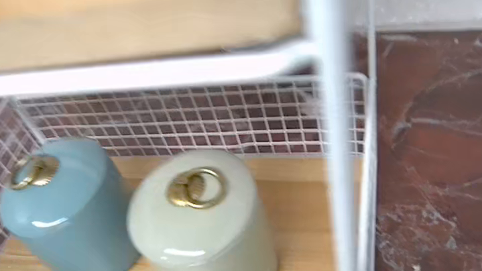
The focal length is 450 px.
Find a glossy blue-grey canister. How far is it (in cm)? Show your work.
Pixel: (63, 201)
Edges: (24, 159), (131, 265)
Size in pixels = sqrt((131 - 24)^2 + (265 - 159)^2) = 151 px
Physical size: about 9.8 cm
Distance from the camera = focal length * physical size / size in pixels = 450 * 9.8 / 151 = 29.2 cm
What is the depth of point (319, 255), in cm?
30.2
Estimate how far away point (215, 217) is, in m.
0.238
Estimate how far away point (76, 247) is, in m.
0.289
